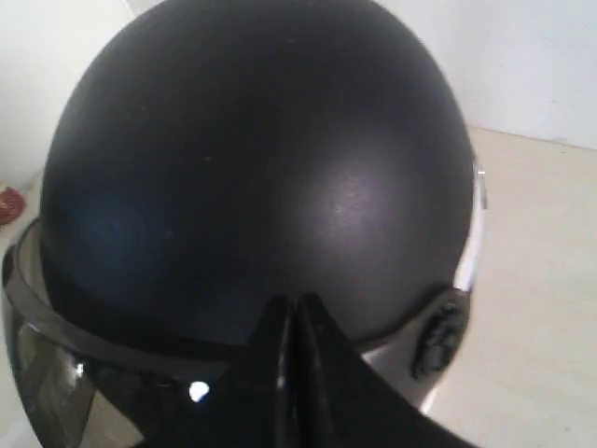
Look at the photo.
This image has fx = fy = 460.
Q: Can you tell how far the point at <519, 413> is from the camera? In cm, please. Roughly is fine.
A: 44cm.
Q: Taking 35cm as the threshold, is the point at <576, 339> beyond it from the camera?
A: Yes.
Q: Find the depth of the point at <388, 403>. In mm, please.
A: 71mm.
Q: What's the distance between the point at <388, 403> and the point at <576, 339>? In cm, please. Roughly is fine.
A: 50cm.
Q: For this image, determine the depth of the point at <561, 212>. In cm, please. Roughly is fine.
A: 58cm.
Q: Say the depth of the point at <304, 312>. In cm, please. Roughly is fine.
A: 10cm.
